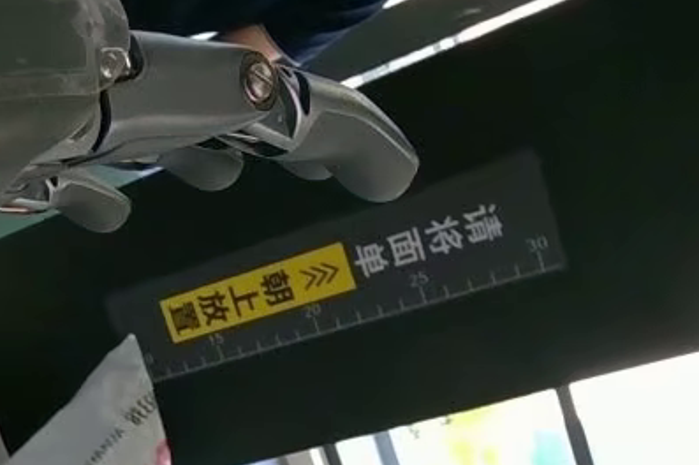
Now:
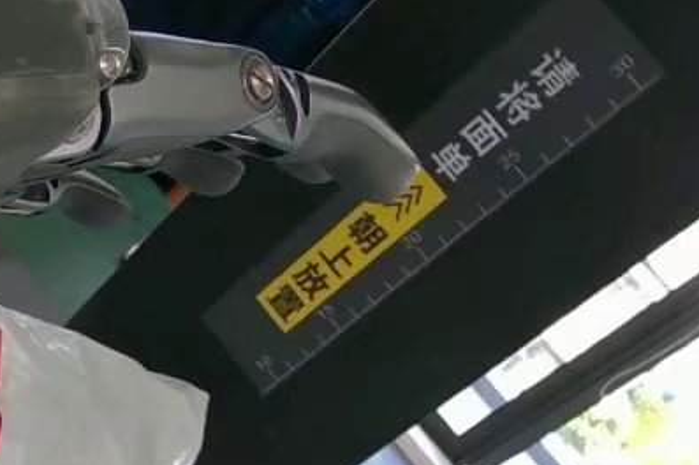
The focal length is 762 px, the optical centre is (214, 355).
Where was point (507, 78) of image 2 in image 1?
[442, 211]
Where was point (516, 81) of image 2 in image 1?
[449, 217]
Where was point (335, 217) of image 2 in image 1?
[253, 263]
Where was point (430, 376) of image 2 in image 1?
[285, 427]
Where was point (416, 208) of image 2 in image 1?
[326, 285]
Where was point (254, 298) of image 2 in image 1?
[157, 302]
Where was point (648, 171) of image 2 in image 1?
[521, 338]
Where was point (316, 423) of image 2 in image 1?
[174, 428]
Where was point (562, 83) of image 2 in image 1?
[485, 235]
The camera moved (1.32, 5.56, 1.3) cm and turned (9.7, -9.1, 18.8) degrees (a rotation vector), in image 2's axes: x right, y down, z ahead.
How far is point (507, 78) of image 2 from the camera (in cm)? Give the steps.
Match in image 1: (442, 211)
Lens distortion: small
Corrected for the turn = (442, 211) rotated by (-9.7, 9.1, -18.8) degrees = (531, 248)
Parallax in y = 248 - 78 = 170 px
Pixels from centre = 248 - 355 = -107 px
Depth = (focal length * move down - pixels from centre * move ahead) / parallax = (762 * 5.56 - (-107) * 1.3) / 170 = (4236.72 - (-139.1)) / 170 = 4375.82 / 170 = 25.7 cm
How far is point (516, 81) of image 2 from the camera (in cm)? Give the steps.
Match in image 1: (449, 217)
Lens distortion: small
Corrected for the turn = (449, 217) rotated by (-9.7, 9.1, -18.8) degrees = (540, 251)
Parallax in y = 251 - 81 = 170 px
Pixels from centre = 251 - 355 = -104 px
Depth = (focal length * move down - pixels from centre * move ahead) / parallax = (762 * 5.56 - (-104) * 1.3) / 170 = (4236.72 - (-135.2)) / 170 = 4371.92 / 170 = 25.7 cm
